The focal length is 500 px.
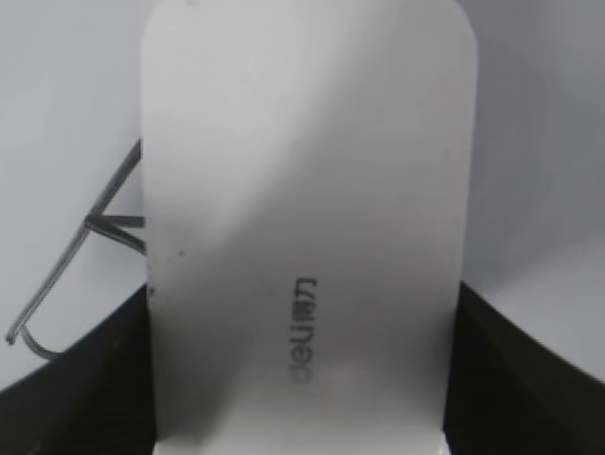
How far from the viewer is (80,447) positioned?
7.1 cm

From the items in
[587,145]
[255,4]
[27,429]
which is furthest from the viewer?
[587,145]

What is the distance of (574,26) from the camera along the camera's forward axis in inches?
4.70

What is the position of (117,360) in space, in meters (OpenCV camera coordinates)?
(-0.031, 0.022, 0.085)

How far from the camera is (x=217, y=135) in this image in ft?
0.31

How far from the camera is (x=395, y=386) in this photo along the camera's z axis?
10.5cm

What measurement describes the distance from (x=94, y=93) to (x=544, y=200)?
0.12m

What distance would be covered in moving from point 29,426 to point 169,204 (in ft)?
0.14

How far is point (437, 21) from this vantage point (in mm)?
91

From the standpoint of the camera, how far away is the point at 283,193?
0.10m

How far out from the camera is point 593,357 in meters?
0.14

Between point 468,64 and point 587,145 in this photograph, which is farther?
point 587,145

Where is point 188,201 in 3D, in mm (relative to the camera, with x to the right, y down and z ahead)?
(-22, -5, 96)

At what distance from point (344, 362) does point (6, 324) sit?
0.10 m

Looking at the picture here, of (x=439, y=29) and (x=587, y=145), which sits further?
(x=587, y=145)

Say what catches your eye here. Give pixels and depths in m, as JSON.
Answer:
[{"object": "eraser", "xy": [307, 210], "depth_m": 0.096}]

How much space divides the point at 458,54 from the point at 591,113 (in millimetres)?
54

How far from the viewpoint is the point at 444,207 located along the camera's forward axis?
3.80 inches
